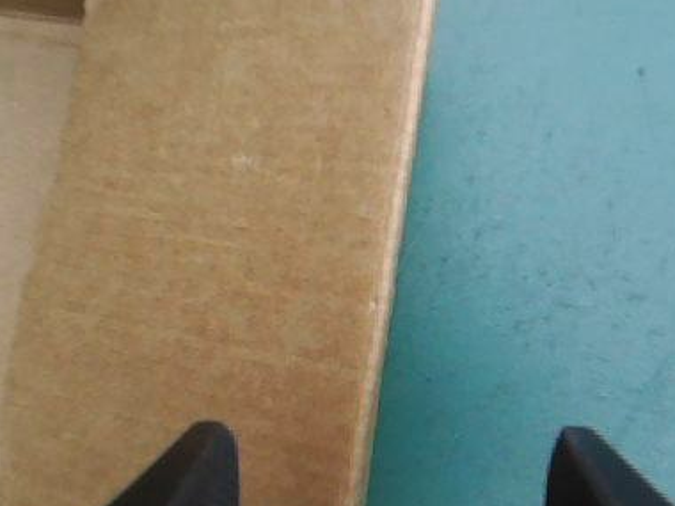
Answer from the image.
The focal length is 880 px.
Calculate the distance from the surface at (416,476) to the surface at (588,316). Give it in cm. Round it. About 7 centimeters apart.
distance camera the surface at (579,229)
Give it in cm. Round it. Close to 26 centimeters.
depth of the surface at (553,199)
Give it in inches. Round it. Approximately 10 inches.
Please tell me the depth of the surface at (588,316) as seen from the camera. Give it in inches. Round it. Somewhere near 10 inches.
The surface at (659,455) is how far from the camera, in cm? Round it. It's roughly 25 centimeters from the lens.
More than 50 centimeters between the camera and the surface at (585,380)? no
